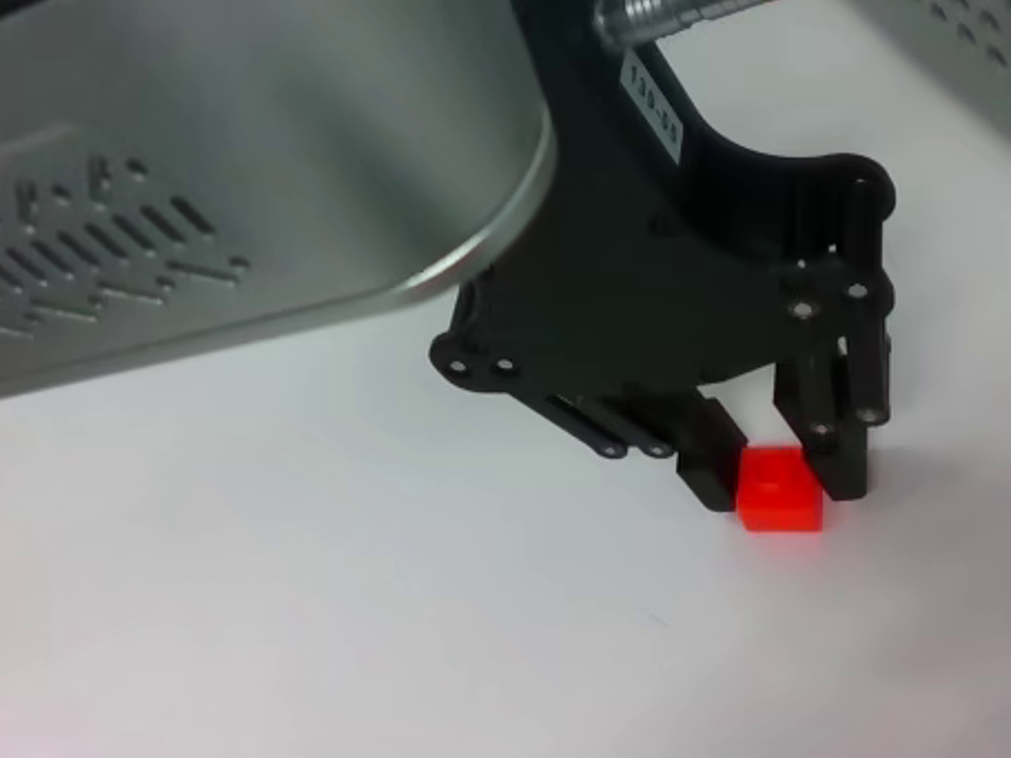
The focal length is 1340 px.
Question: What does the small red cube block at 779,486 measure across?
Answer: About 1.6 cm.

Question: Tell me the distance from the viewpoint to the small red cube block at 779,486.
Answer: 28.0 cm or so.

